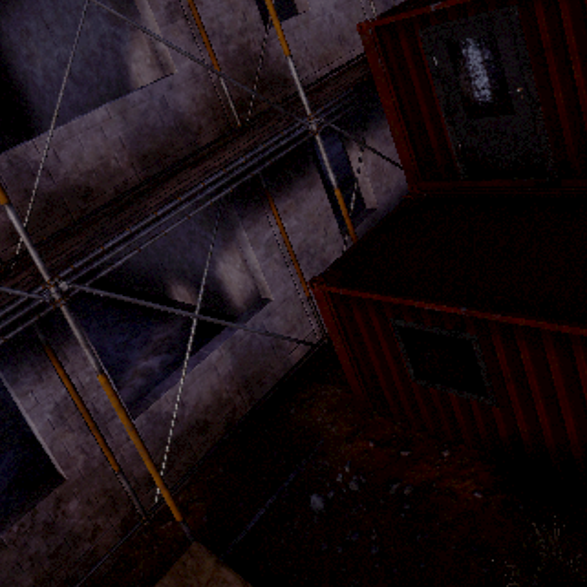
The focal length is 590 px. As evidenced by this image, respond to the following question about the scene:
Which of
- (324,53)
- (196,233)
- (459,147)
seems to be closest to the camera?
(459,147)

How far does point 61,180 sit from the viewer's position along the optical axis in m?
7.09

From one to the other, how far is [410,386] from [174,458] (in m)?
3.66

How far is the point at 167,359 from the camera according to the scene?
1155 cm

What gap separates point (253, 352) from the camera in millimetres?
9739

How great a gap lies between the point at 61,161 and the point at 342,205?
3.83 meters

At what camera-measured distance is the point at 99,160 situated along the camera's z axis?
7.40 m

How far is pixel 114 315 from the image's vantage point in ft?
46.4

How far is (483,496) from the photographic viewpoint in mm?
6967

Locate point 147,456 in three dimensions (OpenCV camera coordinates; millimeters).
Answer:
(-1578, 1653, 6521)

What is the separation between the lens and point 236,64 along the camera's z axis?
8702 mm

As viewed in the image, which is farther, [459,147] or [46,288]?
[459,147]

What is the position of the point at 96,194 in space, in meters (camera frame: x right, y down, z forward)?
(-2.62, -1.33, 7.44)

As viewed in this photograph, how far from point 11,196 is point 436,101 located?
5582 millimetres

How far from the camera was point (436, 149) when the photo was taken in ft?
26.8

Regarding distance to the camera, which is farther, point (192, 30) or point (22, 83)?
point (22, 83)

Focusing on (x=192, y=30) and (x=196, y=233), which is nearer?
(x=192, y=30)

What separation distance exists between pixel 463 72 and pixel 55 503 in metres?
7.49

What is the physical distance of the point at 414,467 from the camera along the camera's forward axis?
757cm

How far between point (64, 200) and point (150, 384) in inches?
186

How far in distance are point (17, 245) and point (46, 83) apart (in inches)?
263

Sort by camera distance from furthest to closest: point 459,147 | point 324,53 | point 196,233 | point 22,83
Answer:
point 22,83 > point 196,233 > point 324,53 > point 459,147

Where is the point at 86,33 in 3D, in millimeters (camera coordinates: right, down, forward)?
(-3739, -4696, 9663)
